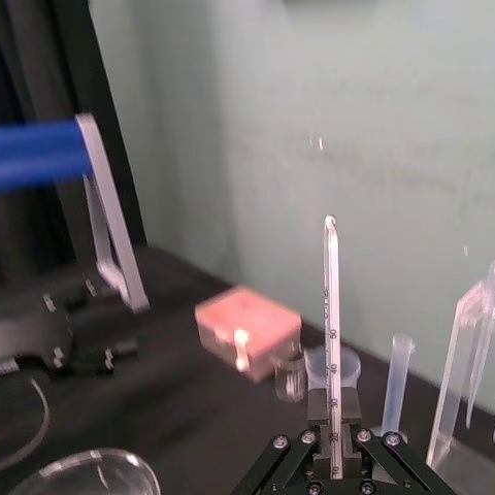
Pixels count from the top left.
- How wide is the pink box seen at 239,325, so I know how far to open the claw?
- That'd be about 10.0 cm.
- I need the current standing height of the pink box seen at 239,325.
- It's 5.2 cm tall.
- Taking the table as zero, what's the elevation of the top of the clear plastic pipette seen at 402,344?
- It reaches 13.1 cm.
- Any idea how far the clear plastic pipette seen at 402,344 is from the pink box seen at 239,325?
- Roughly 23.0 cm in a straight line.
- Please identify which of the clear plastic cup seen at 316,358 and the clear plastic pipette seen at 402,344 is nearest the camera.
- The clear plastic pipette.
